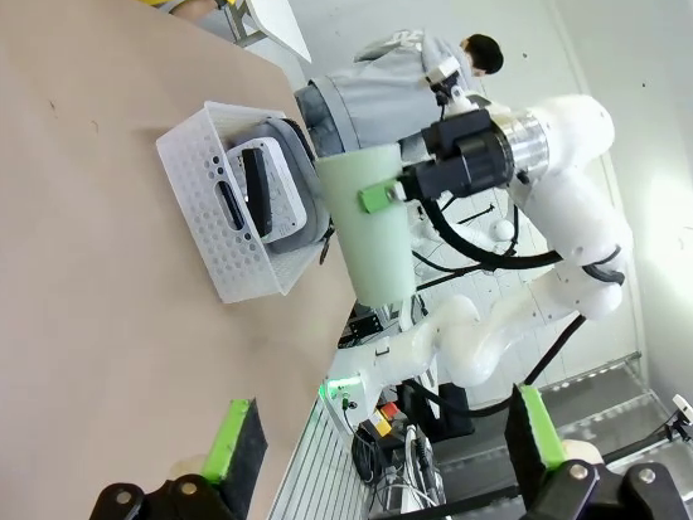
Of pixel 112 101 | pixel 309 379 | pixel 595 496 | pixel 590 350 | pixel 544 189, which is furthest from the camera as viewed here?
pixel 590 350

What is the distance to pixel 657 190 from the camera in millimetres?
2547

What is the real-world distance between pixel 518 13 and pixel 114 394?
11.994 feet

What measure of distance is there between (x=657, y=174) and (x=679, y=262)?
2.058 feet

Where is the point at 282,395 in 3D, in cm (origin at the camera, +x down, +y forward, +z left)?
(16.7, 54.3, 7.8)

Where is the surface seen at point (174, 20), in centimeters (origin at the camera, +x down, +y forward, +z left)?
(-34.5, 56.4, 24.8)

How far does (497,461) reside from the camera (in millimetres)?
3462

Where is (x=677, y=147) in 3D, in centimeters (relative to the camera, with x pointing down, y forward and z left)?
(-65.5, 210.1, -190.9)

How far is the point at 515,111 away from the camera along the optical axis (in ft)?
1.551

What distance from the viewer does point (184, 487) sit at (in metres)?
0.086

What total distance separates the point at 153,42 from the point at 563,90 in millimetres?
3389

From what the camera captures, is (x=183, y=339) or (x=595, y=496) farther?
(x=183, y=339)

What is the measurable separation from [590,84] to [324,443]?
3.210 meters

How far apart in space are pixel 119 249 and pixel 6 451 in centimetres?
19.7

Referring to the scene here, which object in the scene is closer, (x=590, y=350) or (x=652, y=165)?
(x=652, y=165)

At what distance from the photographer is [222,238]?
0.455 m

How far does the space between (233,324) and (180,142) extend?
0.204m

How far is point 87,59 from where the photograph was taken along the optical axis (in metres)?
0.359

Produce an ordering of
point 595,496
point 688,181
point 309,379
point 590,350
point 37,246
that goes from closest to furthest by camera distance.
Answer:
point 595,496 → point 37,246 → point 309,379 → point 688,181 → point 590,350

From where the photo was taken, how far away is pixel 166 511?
84mm

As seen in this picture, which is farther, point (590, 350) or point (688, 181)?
point (590, 350)

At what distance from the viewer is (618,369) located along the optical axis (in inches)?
149.69

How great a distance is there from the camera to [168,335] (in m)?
0.378
